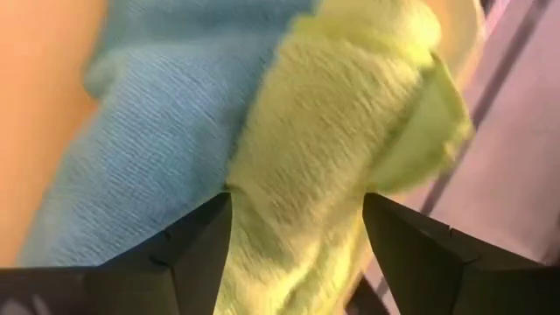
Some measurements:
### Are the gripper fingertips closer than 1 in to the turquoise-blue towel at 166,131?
Nope

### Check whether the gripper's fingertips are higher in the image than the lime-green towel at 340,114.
Nope

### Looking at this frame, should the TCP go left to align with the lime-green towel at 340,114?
Nope

